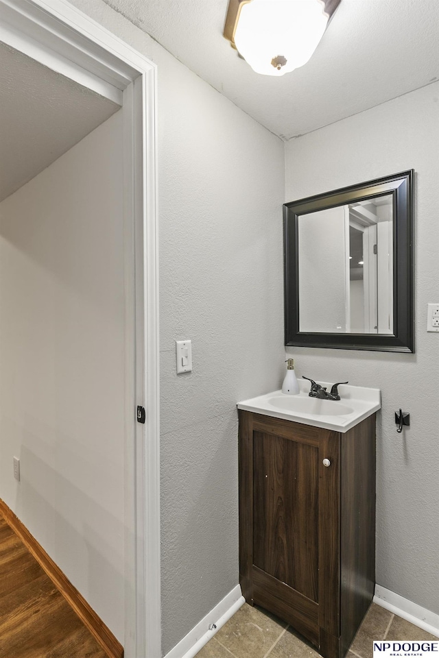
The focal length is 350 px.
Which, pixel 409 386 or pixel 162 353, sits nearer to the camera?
pixel 162 353

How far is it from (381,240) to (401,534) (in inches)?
53.1

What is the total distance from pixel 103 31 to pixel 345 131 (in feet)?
3.92

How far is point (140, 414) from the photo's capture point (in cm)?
124

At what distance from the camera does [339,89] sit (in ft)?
5.08

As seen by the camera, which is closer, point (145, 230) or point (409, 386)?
point (145, 230)

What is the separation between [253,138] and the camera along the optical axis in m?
1.76

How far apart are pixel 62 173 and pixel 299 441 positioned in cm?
161

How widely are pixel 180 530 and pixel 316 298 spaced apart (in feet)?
4.16

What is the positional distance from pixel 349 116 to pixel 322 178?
0.30m

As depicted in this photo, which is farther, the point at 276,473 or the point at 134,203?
the point at 276,473

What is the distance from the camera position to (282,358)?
197cm

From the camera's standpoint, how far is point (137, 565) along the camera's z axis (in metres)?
1.24

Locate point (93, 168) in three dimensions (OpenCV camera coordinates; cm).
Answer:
(-52, -67, 146)

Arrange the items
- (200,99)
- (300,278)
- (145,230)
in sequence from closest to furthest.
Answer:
(145,230) < (200,99) < (300,278)

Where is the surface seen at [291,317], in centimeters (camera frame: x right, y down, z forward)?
(40, -6, 195)

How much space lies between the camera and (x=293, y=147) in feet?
6.43

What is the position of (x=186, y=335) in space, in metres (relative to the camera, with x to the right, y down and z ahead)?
(-0.13, 0.03, 1.40)

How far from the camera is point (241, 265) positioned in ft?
5.49

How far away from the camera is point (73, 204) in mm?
1589

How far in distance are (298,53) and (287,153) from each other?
809 mm

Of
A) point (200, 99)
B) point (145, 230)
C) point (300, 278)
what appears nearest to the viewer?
point (145, 230)

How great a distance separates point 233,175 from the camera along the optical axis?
1.64m
